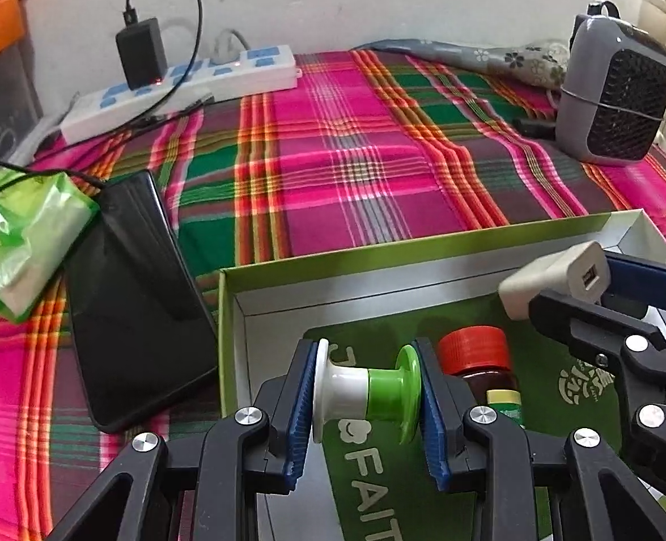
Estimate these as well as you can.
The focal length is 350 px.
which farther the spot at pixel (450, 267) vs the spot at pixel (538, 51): The spot at pixel (538, 51)
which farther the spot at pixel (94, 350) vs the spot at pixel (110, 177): The spot at pixel (110, 177)
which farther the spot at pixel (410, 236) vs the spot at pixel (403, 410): The spot at pixel (410, 236)
